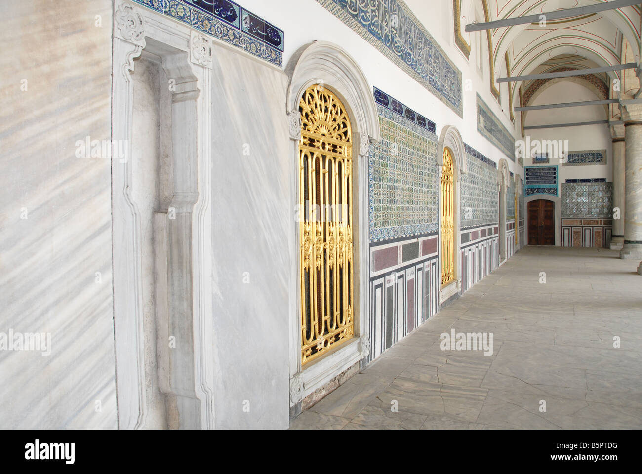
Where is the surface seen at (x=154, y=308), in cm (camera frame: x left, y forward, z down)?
(65, 188, 28)

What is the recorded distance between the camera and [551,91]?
1516cm

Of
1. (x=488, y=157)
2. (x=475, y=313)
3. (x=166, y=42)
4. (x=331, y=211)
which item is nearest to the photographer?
(x=166, y=42)

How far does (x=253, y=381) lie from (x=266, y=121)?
1.18m

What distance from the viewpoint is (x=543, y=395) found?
9.27 feet

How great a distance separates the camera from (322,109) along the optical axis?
3.01m

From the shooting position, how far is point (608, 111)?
14.0m

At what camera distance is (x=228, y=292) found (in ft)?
6.62

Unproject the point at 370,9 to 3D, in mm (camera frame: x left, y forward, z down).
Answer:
(-364, 3594, -1689)

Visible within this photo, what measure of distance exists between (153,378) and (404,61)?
353 centimetres

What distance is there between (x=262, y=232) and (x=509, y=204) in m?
11.3

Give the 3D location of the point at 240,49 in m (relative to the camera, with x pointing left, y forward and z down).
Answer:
(0.36, 2.14, -0.83)

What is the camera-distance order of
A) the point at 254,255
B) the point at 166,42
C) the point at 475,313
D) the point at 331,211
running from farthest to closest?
the point at 475,313, the point at 331,211, the point at 254,255, the point at 166,42

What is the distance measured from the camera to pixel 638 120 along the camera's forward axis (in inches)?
405

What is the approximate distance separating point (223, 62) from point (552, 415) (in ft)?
7.76

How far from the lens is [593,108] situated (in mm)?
14578

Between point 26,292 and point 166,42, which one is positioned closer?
point 26,292

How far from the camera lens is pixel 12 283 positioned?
1280mm

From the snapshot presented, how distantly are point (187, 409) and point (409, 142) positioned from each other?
3.27 m

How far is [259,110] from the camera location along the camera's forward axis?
86.9 inches

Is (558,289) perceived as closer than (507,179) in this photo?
Yes

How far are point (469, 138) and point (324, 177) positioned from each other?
482 centimetres

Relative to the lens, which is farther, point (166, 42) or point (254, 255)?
point (254, 255)
